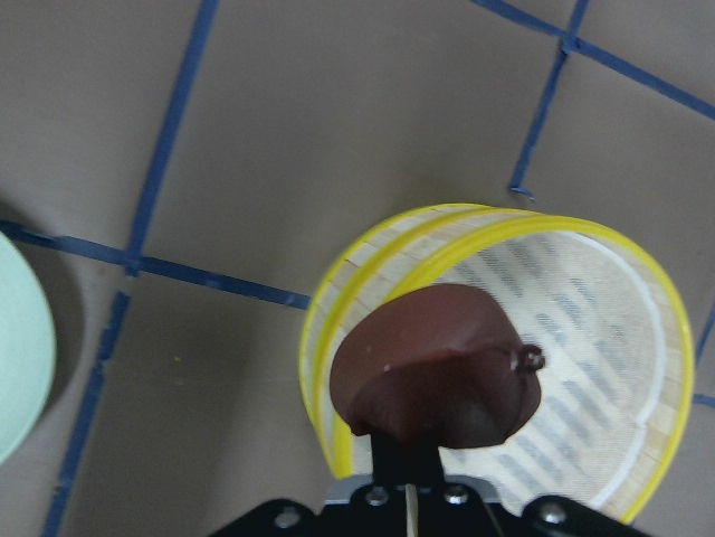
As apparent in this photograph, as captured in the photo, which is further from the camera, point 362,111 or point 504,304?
point 362,111

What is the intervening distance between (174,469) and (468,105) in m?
0.334

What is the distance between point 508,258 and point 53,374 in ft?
0.965

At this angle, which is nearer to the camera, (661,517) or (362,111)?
(362,111)

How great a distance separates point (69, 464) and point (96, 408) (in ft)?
0.138

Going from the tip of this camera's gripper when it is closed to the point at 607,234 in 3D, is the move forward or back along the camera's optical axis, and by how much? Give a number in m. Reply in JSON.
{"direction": "forward", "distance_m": 0.119}

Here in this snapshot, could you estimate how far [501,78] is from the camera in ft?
1.249

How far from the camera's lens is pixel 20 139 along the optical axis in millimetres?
306

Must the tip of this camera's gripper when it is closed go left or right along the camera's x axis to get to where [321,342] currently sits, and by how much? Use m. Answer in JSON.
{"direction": "left", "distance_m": 0.036}

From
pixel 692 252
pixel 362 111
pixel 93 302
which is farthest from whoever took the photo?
pixel 692 252

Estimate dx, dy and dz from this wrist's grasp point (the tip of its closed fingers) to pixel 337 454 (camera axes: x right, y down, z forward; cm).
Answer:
(-2.4, 3.9, 11.2)

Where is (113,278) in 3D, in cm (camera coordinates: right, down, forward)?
(-15.8, 0.5, 33.2)

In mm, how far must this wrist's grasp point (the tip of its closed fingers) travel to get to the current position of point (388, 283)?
128

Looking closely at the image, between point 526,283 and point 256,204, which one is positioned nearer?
point 526,283

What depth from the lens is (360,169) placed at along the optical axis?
36.4 centimetres

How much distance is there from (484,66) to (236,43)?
175 millimetres

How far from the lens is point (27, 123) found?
12.03 inches

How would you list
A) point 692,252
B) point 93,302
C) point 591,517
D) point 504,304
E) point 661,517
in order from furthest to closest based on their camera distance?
1. point 661,517
2. point 692,252
3. point 93,302
4. point 504,304
5. point 591,517

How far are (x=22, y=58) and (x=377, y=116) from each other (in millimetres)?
217

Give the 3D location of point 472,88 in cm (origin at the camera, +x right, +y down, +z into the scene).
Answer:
(8.1, -13.2, 37.6)

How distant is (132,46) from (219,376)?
21.9cm

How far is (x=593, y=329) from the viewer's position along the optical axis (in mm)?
331

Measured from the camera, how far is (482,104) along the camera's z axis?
38.0cm

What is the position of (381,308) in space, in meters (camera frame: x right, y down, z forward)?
(0.006, 0.011, 0.156)

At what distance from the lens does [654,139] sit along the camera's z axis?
1.397ft

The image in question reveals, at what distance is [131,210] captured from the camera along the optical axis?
1.078 feet

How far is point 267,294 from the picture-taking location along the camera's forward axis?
1.184 ft
